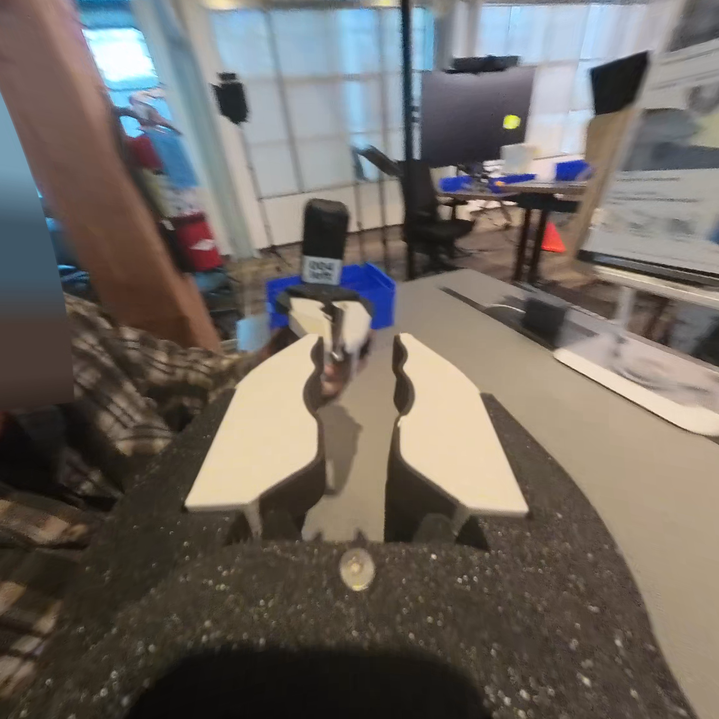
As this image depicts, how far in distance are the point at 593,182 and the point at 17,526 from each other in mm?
760

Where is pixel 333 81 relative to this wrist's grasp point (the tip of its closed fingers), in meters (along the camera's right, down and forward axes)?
(-0.366, -3.971, 4.169)

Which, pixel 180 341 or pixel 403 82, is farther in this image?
pixel 403 82

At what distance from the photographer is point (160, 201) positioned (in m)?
0.702

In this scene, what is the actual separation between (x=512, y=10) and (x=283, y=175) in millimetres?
4131

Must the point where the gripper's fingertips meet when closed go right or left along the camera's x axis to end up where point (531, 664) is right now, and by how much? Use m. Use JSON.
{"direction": "right", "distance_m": 0.023}

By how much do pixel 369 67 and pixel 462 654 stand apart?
6068 mm

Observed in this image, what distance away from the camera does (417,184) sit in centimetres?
271.5

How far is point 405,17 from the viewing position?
106.5 centimetres

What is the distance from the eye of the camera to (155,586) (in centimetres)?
5.0

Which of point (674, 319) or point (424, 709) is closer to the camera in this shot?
point (424, 709)

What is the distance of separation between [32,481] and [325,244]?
342mm

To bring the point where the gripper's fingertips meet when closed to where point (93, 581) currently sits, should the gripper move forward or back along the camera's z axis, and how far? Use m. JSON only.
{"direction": "back", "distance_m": 0.093}

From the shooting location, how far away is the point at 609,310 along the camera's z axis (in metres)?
2.172

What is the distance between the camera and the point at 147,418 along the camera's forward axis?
0.371 m

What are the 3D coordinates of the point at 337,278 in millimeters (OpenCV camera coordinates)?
(-25, -90, 335)

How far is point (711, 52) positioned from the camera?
33.9cm

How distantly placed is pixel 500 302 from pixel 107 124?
3.122 feet

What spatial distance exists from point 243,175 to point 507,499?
526.4 centimetres

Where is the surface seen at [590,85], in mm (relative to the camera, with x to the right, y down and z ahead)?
(1222, -1448, 1596)

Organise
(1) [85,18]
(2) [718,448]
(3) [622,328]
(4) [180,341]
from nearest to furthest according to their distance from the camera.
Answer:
(2) [718,448], (3) [622,328], (4) [180,341], (1) [85,18]

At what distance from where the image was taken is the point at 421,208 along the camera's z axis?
277.5 cm

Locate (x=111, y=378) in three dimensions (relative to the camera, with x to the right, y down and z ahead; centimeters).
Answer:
(-29.2, 2.2, 35.5)

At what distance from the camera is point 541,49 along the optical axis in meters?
4.869

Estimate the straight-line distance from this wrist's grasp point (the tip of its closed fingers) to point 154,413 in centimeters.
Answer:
36.4

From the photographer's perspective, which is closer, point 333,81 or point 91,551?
point 91,551

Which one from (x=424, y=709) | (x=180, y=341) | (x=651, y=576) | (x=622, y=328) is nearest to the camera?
(x=424, y=709)
